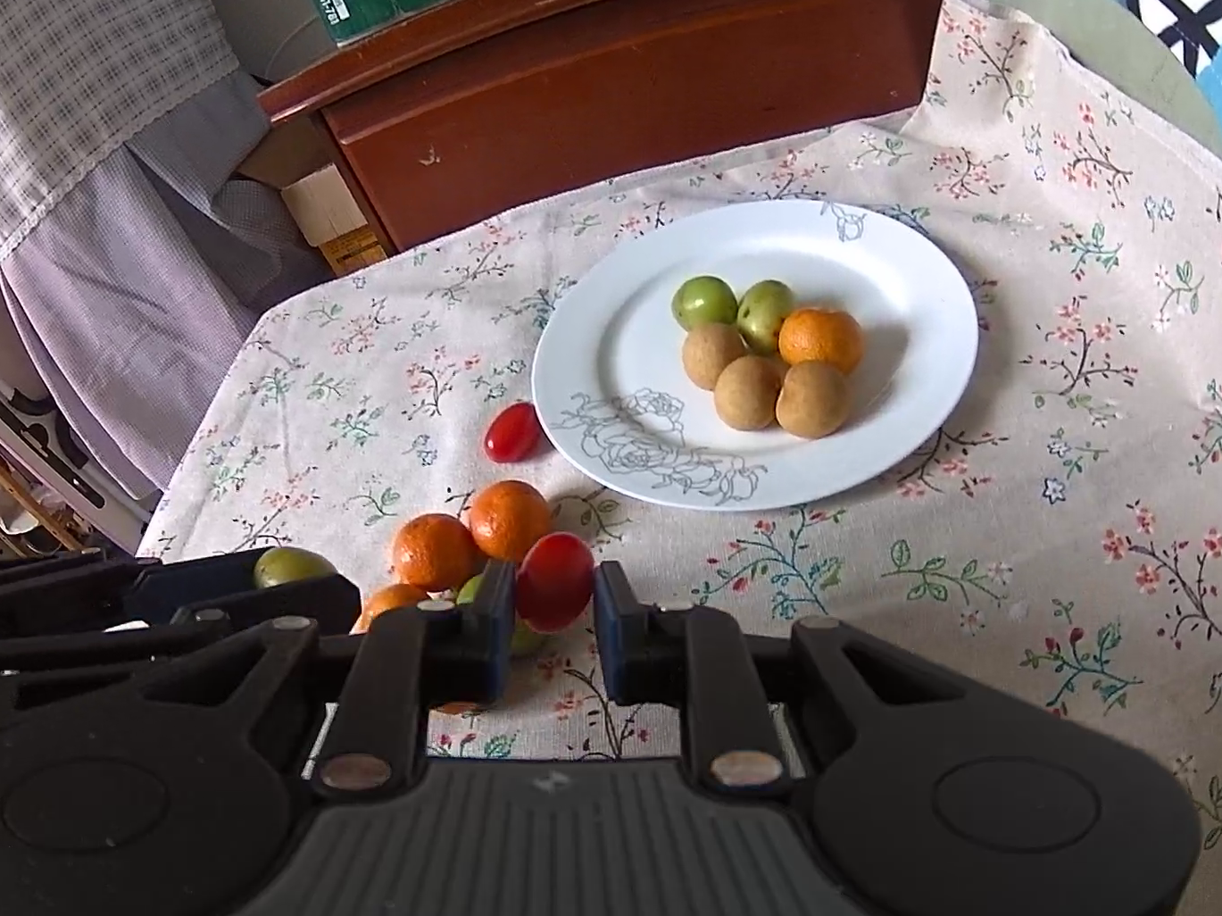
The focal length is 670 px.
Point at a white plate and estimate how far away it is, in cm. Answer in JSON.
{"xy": [615, 402], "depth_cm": 29.5}
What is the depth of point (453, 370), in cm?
36.8
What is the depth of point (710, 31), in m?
0.350
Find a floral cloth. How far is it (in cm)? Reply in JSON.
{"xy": [1072, 546], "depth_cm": 17.1}
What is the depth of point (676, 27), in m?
0.351
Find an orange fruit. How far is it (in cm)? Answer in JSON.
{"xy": [814, 333], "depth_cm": 24.4}
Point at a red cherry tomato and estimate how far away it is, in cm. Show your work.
Position in the image: (556, 575)
Edges: (532, 628), (577, 537)
Size in the image = sqrt((577 - 532)^2 + (628 - 537)^2) = 102 px
Physical size: about 2.2 cm
Depth = focal length * physical size / size in the image = 670 * 2.2 / 102 = 14.5 cm
